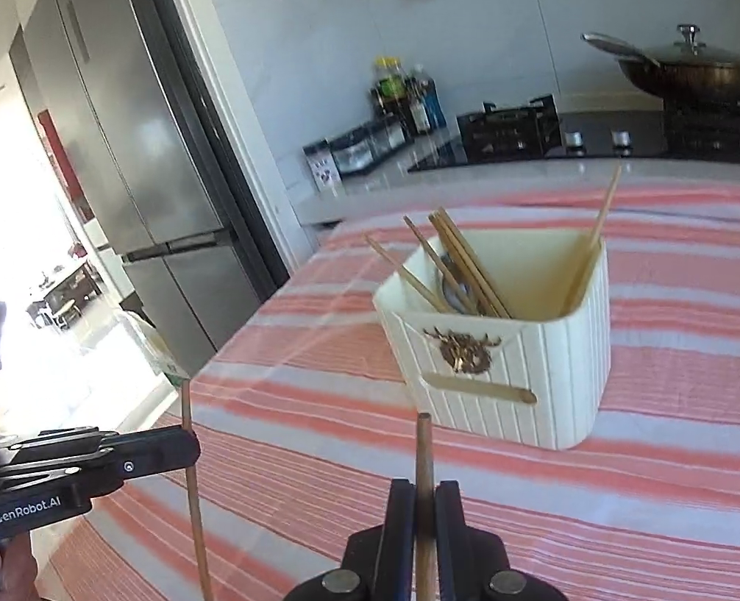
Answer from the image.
the spot at pixel (396, 205) minus the spot at pixel (493, 383) depth: 51.8 centimetres.
camera depth of the spot at pixel (270, 120): 91.9 centimetres.
true distance the cream ribbed utensil holder at (503, 371) to the fridge at (134, 158): 120.1 centimetres.
the cream ribbed utensil holder at (503, 371) depth estimate: 29.5 centimetres.
the spot at pixel (516, 480) range from camera: 30.3 centimetres.
farther target (the spot at pixel (134, 320), the fridge at (134, 158)): The spot at pixel (134, 320).
the spot at pixel (414, 37) vs the spot at pixel (677, 400) closest: The spot at pixel (677, 400).
